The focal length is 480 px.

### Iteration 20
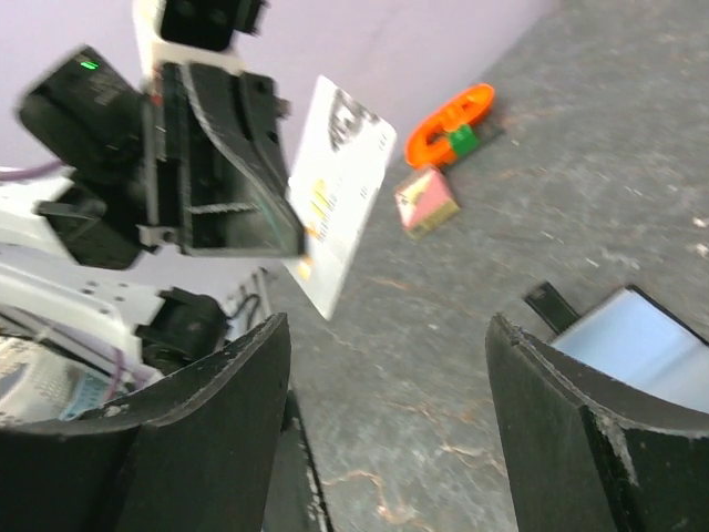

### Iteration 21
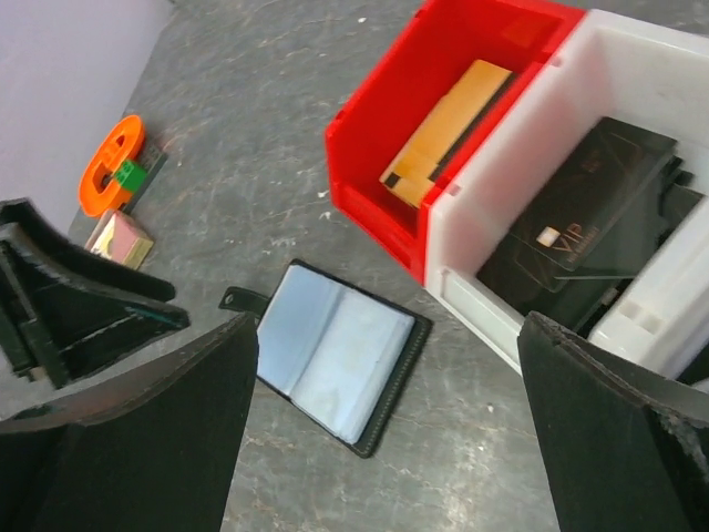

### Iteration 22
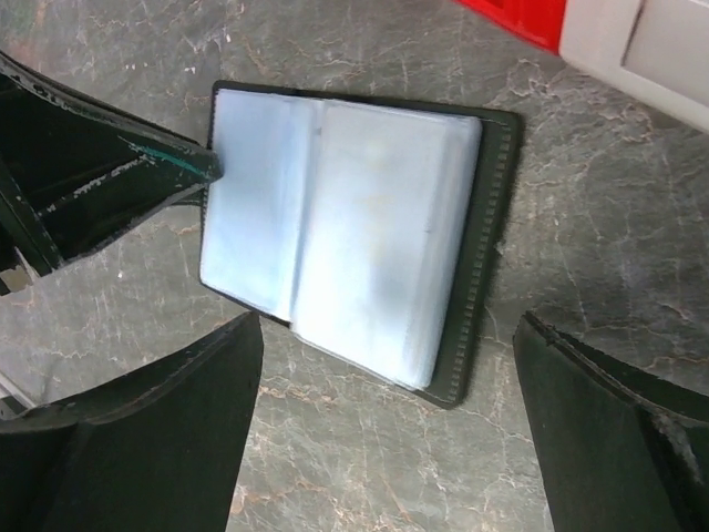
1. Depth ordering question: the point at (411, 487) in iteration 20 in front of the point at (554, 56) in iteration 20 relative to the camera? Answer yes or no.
Yes
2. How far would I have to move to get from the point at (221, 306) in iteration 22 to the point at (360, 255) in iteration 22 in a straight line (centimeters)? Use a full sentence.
The distance separating the point at (221, 306) in iteration 22 and the point at (360, 255) in iteration 22 is roughly 11.2 cm.
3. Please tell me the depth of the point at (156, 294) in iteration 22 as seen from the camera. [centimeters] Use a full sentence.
The point at (156, 294) in iteration 22 is at a depth of 30.2 cm.
